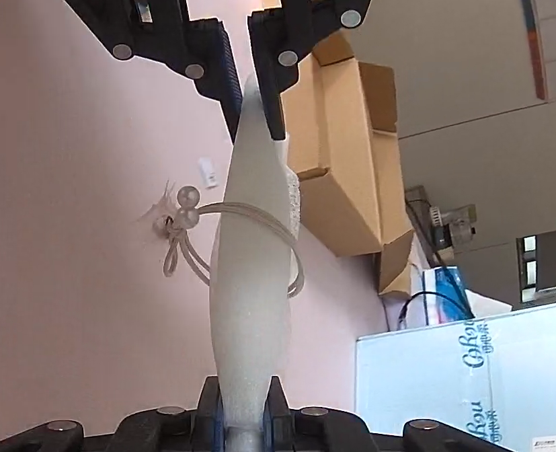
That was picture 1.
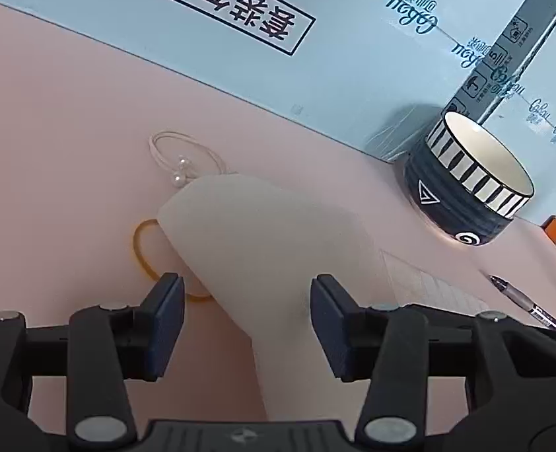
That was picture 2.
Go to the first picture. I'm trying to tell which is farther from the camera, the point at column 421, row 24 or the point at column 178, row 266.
the point at column 421, row 24
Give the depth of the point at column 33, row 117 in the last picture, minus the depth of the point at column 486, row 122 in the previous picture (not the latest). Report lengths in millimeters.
-1898 mm
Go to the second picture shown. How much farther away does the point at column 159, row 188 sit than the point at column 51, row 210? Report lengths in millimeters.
55 mm
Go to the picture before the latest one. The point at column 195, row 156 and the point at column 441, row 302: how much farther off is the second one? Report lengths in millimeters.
398 mm
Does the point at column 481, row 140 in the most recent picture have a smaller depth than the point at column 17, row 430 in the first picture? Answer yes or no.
no
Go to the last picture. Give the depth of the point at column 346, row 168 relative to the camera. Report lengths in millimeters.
410 mm
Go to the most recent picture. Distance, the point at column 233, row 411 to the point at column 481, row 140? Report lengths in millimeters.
391 mm
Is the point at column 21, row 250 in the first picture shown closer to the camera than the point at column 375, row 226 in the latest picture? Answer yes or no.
yes
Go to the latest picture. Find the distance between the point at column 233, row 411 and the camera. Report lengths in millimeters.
164 mm
